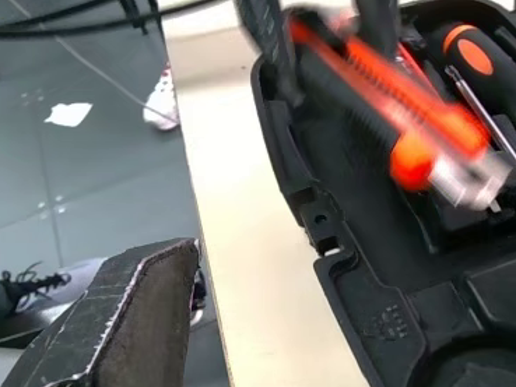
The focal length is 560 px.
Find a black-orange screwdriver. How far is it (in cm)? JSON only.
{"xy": [490, 71], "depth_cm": 26.9}
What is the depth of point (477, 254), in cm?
22.5
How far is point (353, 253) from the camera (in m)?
0.21
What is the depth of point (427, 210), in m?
0.23
